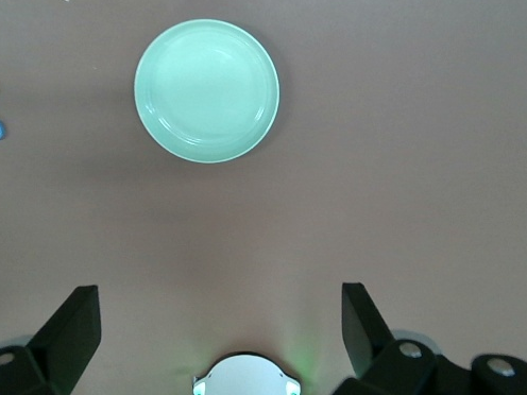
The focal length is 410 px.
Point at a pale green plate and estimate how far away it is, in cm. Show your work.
Pixel: (207, 90)
Edges: (134, 91), (279, 91)
Size in pixels = 279 − 134 = 145 px
Physical size ≈ 19.9 cm
Distance from the camera = focal length × physical size / size in pixels = 410 × 19.9 / 145 = 56.3 cm
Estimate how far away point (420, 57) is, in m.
0.565
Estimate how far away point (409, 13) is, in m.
0.549
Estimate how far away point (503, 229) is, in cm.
63.3
